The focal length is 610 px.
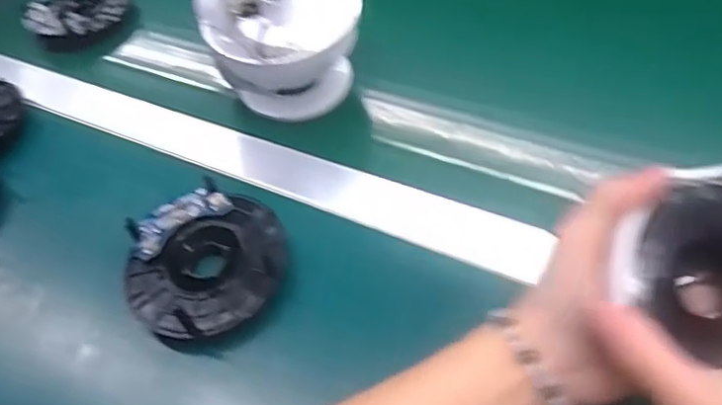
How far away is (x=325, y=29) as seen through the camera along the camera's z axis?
441 mm

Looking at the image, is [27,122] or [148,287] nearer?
[148,287]

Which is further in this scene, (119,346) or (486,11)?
(486,11)

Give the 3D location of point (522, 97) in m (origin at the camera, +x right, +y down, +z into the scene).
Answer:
(0.214, -0.142, 0.818)

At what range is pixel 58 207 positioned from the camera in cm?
46.0

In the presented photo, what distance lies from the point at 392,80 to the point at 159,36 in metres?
0.31

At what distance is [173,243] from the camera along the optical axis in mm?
396

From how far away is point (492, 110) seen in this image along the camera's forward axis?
0.82 metres

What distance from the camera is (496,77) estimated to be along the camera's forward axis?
2.675 feet

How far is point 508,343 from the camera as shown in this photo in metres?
0.27

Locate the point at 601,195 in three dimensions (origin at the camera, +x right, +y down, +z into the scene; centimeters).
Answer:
(10.1, -0.4, 26.4)

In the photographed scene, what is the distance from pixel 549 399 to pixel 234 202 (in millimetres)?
229

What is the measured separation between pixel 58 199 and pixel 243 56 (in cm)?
18.1

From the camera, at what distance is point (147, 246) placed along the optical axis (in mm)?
392

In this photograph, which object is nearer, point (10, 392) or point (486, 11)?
point (10, 392)

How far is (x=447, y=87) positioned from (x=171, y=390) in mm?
570

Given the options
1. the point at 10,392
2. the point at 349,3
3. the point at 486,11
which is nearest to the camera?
the point at 10,392

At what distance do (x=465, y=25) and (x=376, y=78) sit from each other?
138mm

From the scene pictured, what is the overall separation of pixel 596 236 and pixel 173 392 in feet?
0.83

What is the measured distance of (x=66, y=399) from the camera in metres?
0.37

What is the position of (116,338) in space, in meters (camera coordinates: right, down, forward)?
(-0.158, 0.086, 0.395)

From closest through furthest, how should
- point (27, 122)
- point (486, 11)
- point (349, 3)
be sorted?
point (349, 3)
point (27, 122)
point (486, 11)

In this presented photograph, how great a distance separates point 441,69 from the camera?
815 mm
